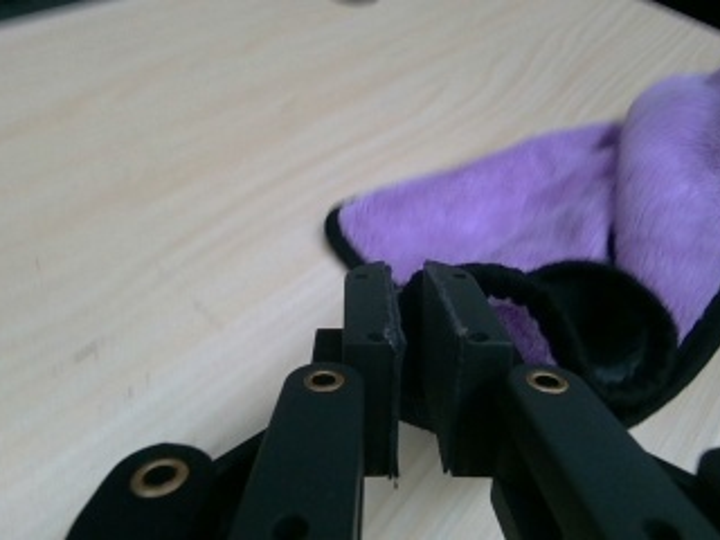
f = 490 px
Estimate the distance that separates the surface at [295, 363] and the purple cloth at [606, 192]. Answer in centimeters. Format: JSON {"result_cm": 18.3}
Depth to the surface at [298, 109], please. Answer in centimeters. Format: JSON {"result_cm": 30.9}
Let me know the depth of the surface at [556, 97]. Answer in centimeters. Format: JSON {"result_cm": 35.2}
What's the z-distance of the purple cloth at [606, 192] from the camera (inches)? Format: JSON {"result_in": 10.0}
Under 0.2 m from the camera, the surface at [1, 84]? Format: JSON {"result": false}
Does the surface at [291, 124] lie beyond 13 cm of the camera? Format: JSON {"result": true}
